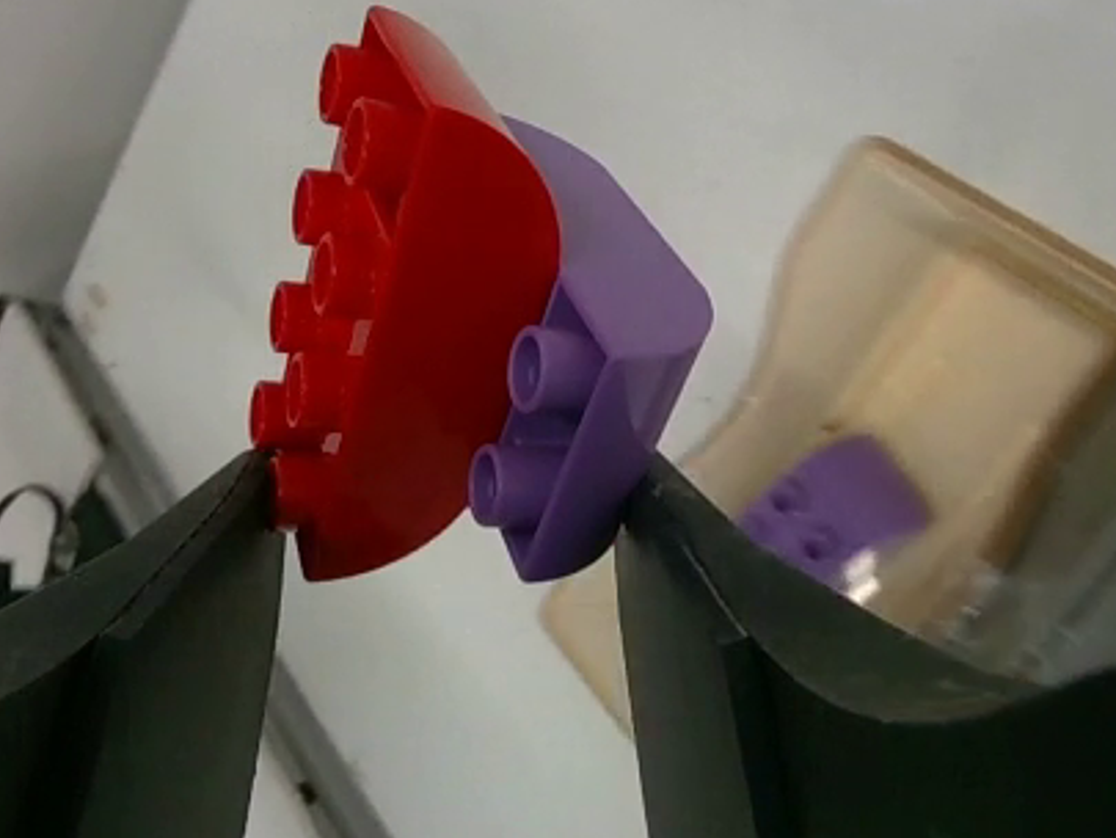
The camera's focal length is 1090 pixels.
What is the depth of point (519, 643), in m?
0.397
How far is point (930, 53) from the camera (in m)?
0.329
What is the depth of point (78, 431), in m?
0.661
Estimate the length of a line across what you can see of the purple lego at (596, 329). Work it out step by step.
Real size ≈ 4.6 cm
Edge pixels: (571, 571), (613, 179)
Apparent size = √((613 − 571)² + (571 − 179)²) = 394 px
